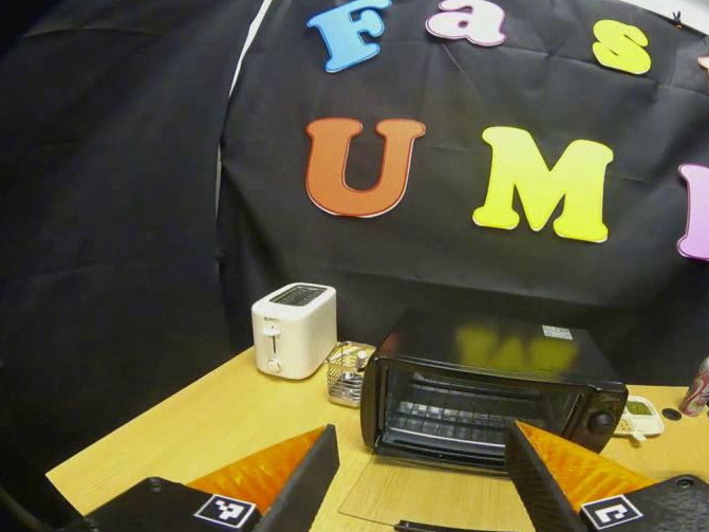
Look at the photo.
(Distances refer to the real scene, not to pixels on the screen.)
The distance of the point at (163, 246) from the point at (621, 264) is about 107.4 centimetres.
From where the picture was taken, the point at (658, 144) is about 53.2 centimetres away.
Out of the point at (220, 385) and the point at (452, 172), the one further from the camera is the point at (452, 172).
Weighing the point at (212, 114) against the point at (621, 264) for camera distance, the nearer is the point at (621, 264).
The point at (239, 92) is at a depth of 80.1 centimetres.
